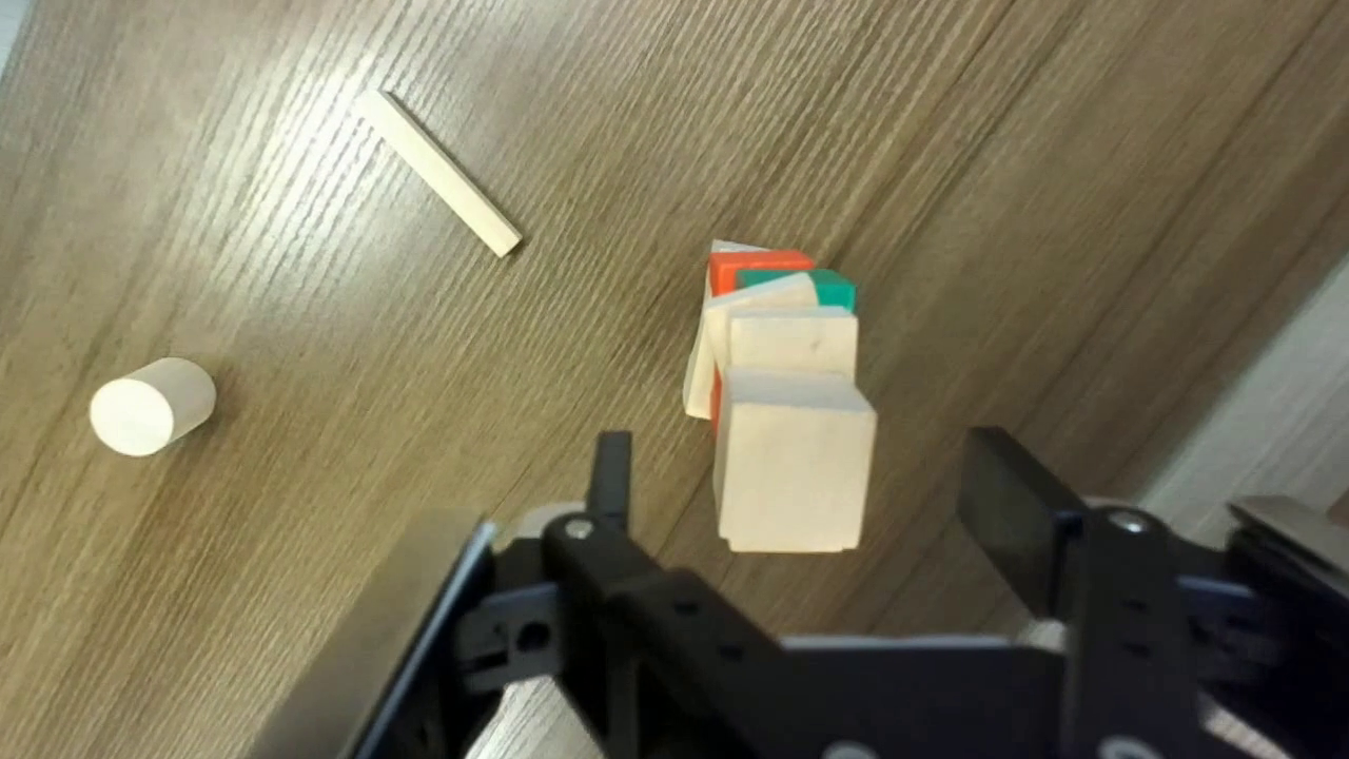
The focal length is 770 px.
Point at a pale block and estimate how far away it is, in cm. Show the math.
Position in the image: (798, 417)
Endpoints: (788, 551), (799, 373)
Size in pixels = sqrt((799 - 788)**2 + (551 - 373)**2) = 178 px
Physical size ~ 4.6 cm
Depth = focal length * physical size / size in pixels = 770 * 4.6 / 178 = 19.9 cm
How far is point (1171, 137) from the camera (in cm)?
28.9
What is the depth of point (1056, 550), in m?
0.124
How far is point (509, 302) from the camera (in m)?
0.298
